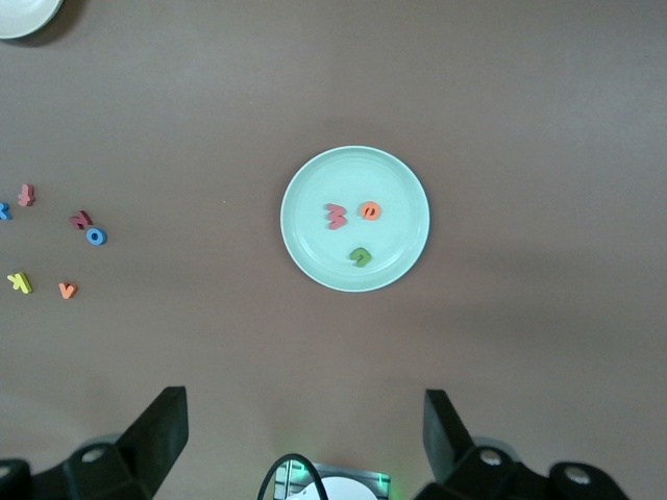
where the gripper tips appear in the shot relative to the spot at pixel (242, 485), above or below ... above
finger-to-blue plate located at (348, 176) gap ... 411 mm
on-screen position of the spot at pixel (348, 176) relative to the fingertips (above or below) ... above
